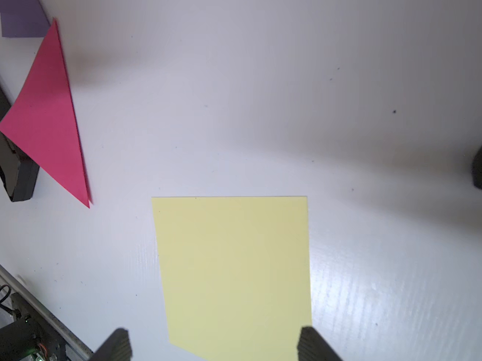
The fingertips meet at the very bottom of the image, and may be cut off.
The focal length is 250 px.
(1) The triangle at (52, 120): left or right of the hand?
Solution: Left.
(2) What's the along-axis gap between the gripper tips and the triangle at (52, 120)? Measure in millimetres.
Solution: 227 millimetres.
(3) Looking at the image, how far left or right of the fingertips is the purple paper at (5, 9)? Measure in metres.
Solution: Left by 0.244 metres.
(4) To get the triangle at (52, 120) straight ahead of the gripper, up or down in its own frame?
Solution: Up.
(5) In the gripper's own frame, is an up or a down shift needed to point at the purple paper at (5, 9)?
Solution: Up.
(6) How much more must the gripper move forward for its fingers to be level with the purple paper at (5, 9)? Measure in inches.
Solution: 11.5 inches.
